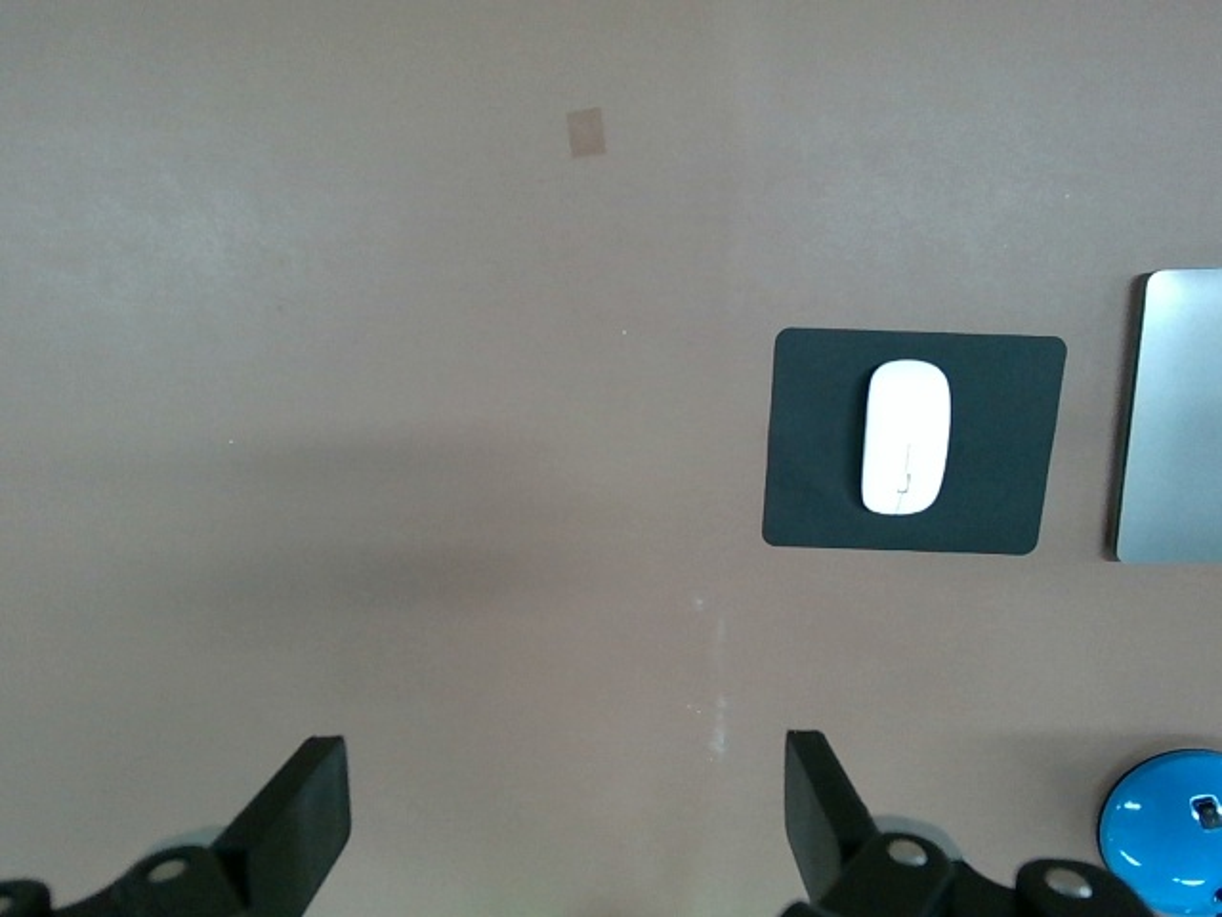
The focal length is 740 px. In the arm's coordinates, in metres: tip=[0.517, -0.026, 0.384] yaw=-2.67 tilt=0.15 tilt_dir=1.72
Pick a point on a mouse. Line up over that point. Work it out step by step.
Mouse: pixel (909, 390)
Spot straight below the gripper: (627, 431)
Error right in the picture: about 0.200 m
Error up in the picture: about 0.028 m
Picture right, in the arm's axes = (cos(yaw), sin(yaw)) = (cos(-2.67), sin(-2.67)) = (-0.891, -0.454)
Picture up, in the arm's axes = (-sin(yaw), cos(yaw)) = (0.454, -0.891)
Move = error right * picture right + error up * picture up = 0.200 * (-0.891, -0.454) + 0.028 * (0.454, -0.891) = (-0.165, -0.116) m
Target = tip + move = (0.517, -0.026) + (-0.165, -0.116) = (0.352, -0.142) m
Length of the move = sqrt((-0.165)^2 + (-0.116)^2) = 0.202 m
Lined up to begin with (within 0.02 m)? 0.202 >= 0.02, so no
